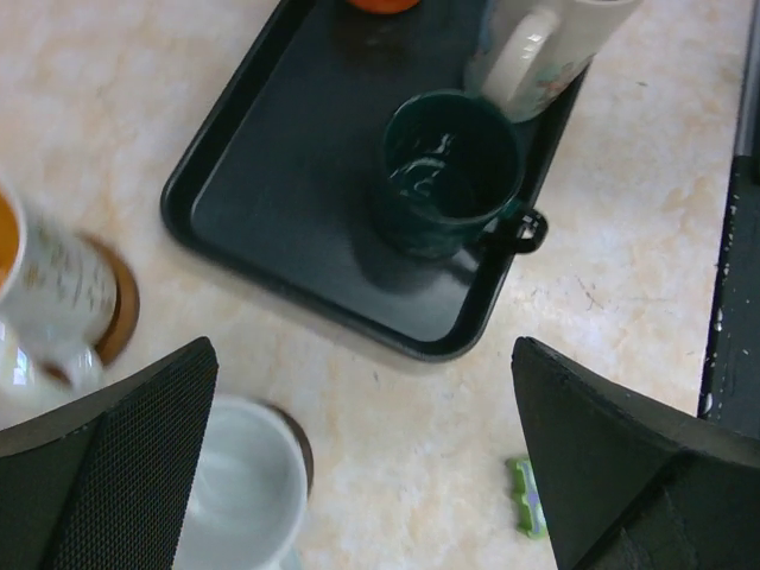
To move the tan coaster at 115,339 away from the middle of the image, do I slide it left or right?
Left
From the camera's view, which side of the white cup at 248,489, right or left, is farther from the gripper?
Left
